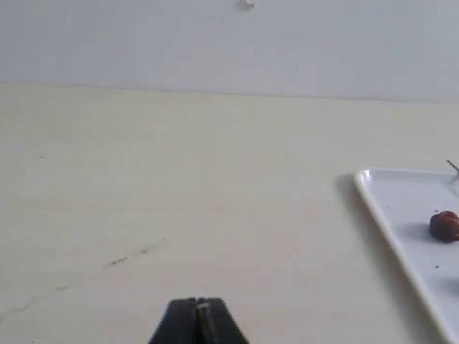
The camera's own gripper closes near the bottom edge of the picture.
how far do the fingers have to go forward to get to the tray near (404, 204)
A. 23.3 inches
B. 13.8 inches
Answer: B
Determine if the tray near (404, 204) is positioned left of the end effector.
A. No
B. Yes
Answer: A
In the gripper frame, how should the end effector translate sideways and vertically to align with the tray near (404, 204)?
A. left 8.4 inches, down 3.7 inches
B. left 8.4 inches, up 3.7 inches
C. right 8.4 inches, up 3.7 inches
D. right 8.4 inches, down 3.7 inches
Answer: D
